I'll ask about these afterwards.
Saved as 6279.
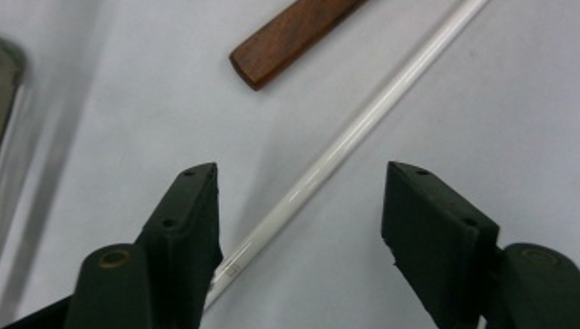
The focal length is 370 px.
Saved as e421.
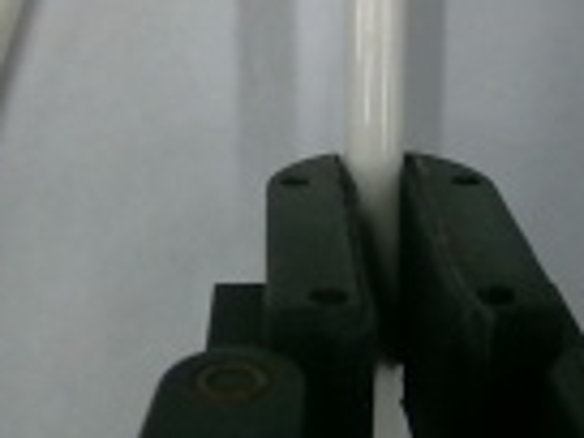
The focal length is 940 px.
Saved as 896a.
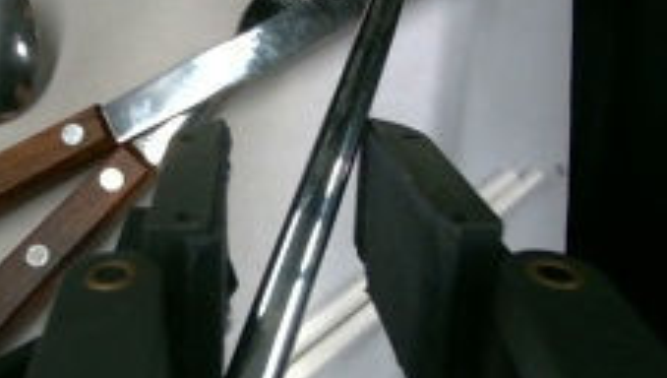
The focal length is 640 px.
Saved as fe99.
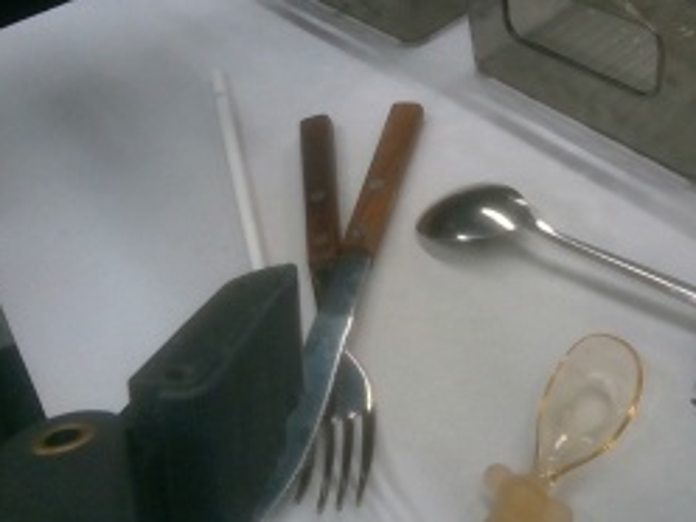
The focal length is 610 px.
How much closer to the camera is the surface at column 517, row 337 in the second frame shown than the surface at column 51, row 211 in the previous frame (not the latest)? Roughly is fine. 10 centimetres
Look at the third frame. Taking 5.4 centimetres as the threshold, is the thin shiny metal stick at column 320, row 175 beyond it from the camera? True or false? True
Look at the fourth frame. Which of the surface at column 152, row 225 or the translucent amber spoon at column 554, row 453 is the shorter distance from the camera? The translucent amber spoon at column 554, row 453
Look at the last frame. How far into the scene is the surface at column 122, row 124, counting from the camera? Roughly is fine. Approximately 37 centimetres
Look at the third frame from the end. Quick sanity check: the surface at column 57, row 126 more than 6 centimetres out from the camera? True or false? True
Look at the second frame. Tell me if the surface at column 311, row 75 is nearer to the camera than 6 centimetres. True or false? False
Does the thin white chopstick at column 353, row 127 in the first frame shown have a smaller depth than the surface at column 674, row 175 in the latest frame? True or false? True
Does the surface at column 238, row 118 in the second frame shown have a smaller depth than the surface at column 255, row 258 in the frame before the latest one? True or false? True
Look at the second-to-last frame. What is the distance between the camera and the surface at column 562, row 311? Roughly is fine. Approximately 7 centimetres
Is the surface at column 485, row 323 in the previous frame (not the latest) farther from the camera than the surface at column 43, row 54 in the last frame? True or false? False
